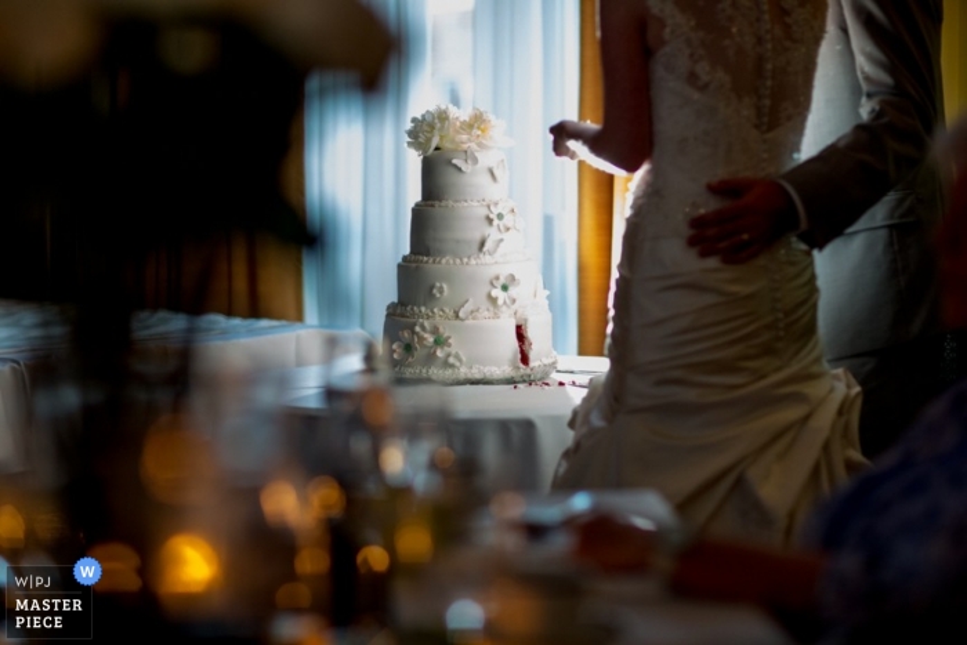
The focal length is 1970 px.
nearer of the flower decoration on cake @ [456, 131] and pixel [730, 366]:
pixel [730, 366]
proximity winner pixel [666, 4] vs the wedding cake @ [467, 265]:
pixel [666, 4]
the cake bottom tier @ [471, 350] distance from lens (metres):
3.6
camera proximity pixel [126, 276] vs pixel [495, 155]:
pixel [126, 276]
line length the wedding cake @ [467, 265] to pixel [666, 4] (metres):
0.9
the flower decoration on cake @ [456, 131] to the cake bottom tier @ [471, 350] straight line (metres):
0.4
